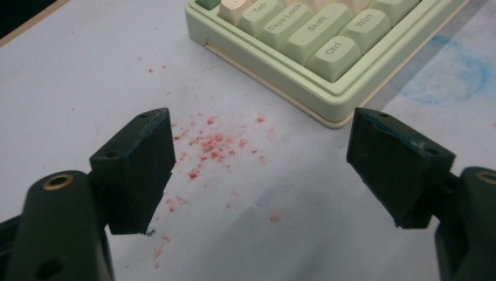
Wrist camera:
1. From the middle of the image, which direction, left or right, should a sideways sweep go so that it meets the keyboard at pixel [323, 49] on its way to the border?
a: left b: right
b
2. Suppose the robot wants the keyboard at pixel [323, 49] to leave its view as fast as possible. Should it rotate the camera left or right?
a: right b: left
b
